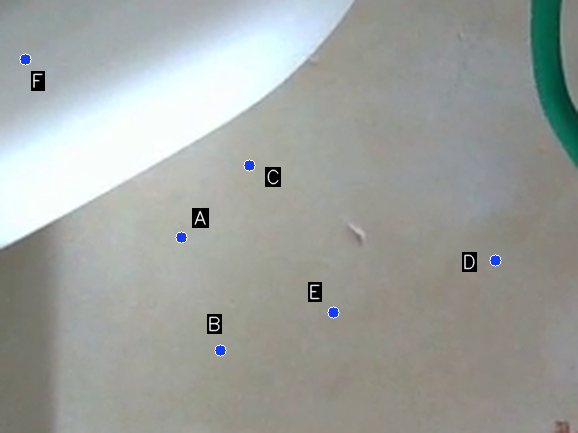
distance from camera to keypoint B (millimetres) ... 100
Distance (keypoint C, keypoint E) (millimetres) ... 19
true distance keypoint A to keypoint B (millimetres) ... 13
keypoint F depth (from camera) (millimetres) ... 108
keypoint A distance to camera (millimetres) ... 103
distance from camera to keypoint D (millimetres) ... 99
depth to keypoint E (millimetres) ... 100
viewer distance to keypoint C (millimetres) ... 104
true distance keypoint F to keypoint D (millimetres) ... 58
